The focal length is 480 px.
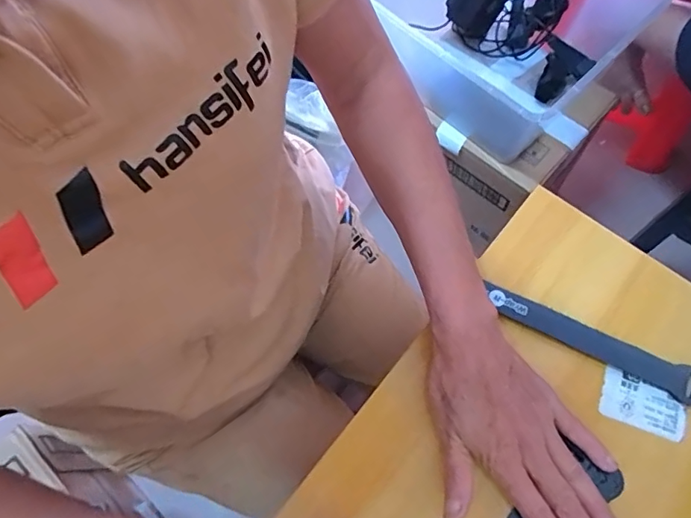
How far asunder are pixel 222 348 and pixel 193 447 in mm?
139

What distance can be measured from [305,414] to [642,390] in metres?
0.281

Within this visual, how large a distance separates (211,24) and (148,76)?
0.039 m

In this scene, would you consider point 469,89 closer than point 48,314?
No

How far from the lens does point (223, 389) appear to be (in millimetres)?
380

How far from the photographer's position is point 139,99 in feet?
0.658

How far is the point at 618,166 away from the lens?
99.3 cm

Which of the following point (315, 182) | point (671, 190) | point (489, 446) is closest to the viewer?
point (489, 446)

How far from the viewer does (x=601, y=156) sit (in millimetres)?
1018

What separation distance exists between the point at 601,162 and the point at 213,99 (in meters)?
1.025

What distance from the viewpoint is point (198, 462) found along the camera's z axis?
0.430m

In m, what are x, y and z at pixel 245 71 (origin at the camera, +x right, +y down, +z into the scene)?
(-0.047, -0.091, 0.234)

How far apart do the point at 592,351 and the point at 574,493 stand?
3.94 inches

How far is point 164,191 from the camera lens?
23.0 centimetres

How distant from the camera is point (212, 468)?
42.6 cm

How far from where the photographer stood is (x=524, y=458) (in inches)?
12.10

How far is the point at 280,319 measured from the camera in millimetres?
392

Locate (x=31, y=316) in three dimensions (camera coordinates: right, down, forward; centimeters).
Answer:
(-13.1, 2.4, 21.8)

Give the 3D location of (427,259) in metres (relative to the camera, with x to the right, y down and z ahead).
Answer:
(0.057, 0.000, 0.321)

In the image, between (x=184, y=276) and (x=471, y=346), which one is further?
(x=471, y=346)

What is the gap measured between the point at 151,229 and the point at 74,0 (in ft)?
0.328

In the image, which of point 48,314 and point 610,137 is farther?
point 610,137

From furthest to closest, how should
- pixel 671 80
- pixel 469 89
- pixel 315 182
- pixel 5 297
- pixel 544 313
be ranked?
pixel 671 80
pixel 469 89
pixel 315 182
pixel 544 313
pixel 5 297
